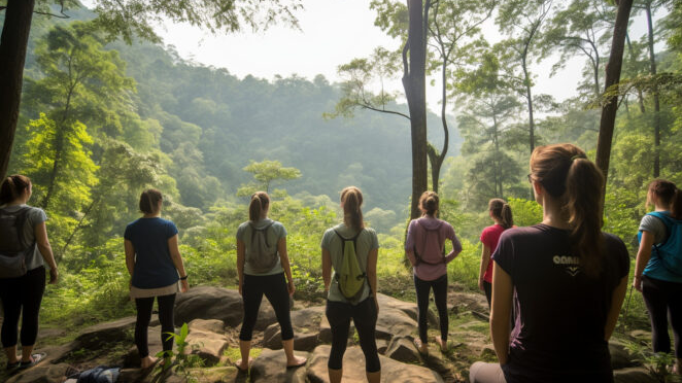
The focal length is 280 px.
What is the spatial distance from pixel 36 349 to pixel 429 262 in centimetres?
599

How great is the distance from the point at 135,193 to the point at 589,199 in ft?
66.3

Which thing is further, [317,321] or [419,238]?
[317,321]

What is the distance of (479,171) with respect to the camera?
23.8 metres

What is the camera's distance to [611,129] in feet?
18.2

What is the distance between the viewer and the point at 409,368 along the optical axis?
3.12 m

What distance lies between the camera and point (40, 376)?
285cm

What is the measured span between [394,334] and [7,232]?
16.4 ft

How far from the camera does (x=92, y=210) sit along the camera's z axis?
1566cm

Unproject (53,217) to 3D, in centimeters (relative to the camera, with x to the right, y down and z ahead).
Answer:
(-1080, 100, 1040)

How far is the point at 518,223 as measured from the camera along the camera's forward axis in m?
10.7

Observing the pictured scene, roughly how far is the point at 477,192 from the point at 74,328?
24792mm

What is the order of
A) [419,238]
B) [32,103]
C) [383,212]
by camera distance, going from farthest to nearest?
[383,212] > [32,103] > [419,238]

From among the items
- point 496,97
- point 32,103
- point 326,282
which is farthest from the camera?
point 496,97

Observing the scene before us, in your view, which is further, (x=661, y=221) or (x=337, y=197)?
(x=337, y=197)

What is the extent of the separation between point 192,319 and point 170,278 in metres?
2.63

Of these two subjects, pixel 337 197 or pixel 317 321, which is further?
pixel 337 197

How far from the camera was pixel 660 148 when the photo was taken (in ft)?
43.2

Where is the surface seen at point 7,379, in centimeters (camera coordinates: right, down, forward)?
(-368, 208, 305)

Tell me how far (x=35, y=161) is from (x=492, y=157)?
27443mm

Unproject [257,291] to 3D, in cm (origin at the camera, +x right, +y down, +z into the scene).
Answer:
(-95, 115, 315)

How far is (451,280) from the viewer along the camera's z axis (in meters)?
8.48

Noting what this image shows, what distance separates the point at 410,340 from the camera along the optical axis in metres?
3.80
